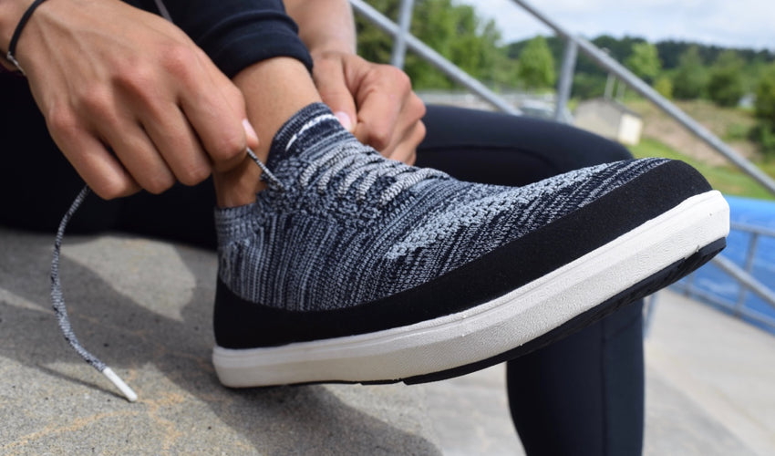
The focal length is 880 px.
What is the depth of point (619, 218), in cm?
43.8
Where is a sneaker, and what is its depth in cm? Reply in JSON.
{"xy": [435, 261], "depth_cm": 46.9}
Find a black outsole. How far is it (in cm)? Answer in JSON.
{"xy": [568, 326], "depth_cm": 43.5}
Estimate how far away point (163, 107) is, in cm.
47.6
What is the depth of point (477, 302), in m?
0.45
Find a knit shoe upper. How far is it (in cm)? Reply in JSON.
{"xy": [377, 221], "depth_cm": 50.4}
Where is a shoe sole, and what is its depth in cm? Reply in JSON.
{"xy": [501, 315], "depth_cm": 43.8}
